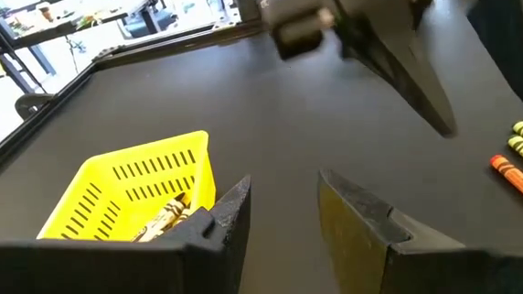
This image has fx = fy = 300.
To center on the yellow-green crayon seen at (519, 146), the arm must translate right.
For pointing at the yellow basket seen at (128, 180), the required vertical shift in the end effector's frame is down.
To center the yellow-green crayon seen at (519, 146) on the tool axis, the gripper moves 179 mm to the right and 24 mm down.
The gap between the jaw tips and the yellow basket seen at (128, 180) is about 190 mm.
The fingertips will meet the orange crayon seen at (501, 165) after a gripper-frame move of 160 mm to the right, 34 mm down and 83 mm forward.
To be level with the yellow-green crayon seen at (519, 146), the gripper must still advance 94 mm.
